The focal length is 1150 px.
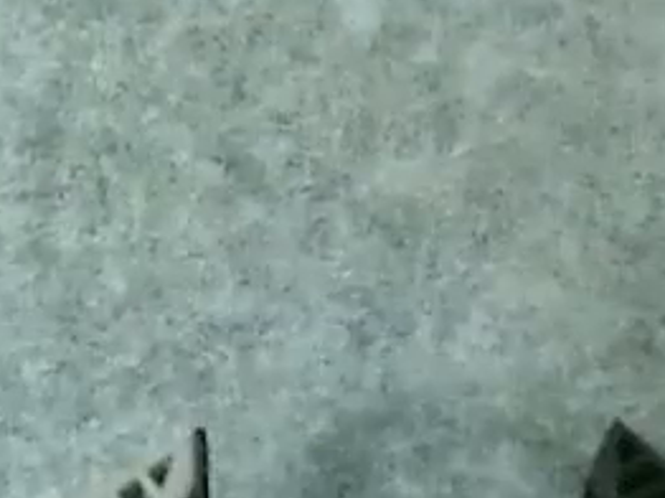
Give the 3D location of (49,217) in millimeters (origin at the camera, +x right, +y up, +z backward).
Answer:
(-37, 4, -150)

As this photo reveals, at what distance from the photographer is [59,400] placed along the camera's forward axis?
14.5 centimetres

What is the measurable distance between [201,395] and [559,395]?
0.147ft

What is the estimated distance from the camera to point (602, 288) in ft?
0.475

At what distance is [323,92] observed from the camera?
0.152 m

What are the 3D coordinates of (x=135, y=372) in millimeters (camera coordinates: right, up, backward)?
(-25, -16, -146)

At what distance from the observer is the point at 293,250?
0.486 feet

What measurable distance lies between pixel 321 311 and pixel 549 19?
48 millimetres

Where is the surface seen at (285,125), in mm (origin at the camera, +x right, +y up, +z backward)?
(-6, 16, -151)

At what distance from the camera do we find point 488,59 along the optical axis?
15.2 centimetres

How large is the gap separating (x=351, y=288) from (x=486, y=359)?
19 millimetres

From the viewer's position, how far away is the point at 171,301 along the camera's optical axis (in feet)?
0.483

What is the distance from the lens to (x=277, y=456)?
0.143 m

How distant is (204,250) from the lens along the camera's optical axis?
149 millimetres

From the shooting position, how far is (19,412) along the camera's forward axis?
0.475 feet

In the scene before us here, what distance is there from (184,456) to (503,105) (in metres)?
0.066

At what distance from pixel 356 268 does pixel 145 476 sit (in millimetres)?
48

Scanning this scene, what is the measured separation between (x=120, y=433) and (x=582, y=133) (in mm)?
70
